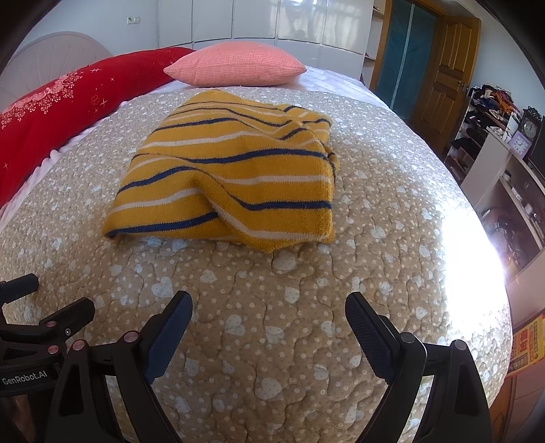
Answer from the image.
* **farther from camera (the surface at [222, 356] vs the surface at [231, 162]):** the surface at [231, 162]
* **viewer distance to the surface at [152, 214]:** 13.6 cm
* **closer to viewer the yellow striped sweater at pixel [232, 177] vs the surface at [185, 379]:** the surface at [185, 379]
